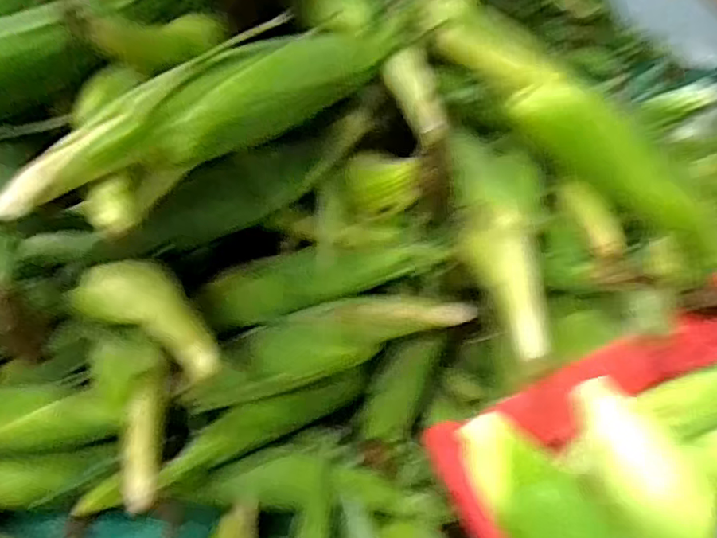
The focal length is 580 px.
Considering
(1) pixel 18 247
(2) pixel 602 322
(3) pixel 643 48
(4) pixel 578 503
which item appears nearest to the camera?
(4) pixel 578 503

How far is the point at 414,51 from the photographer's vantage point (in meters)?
0.512

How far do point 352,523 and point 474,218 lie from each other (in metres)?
0.294

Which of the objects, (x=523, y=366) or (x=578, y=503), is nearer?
(x=578, y=503)

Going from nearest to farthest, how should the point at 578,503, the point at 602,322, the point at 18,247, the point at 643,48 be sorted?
the point at 578,503 → the point at 18,247 → the point at 602,322 → the point at 643,48

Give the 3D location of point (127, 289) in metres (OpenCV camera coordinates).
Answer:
(-0.203, 0.018, 0.499)

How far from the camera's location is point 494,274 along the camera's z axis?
49.5 centimetres

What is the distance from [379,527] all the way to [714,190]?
0.610 metres

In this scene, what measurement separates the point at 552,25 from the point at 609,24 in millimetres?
118

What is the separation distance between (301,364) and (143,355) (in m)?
0.158

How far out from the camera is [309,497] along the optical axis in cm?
52.8

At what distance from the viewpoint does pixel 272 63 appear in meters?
0.445

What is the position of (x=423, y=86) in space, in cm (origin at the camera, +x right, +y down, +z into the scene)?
(5.6, -15.9, 50.8)

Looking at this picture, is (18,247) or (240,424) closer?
(18,247)

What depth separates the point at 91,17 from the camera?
39.5cm

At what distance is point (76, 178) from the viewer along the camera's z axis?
0.377 meters

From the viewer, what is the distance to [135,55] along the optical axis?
434mm

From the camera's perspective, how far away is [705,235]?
566 mm

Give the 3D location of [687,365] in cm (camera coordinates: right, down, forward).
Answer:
(32.8, 9.6, 59.8)

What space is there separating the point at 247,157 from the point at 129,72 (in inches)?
4.42

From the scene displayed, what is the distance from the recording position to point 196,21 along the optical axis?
49.2 centimetres

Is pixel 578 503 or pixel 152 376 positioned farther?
pixel 152 376

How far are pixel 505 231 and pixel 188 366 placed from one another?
28.2 centimetres
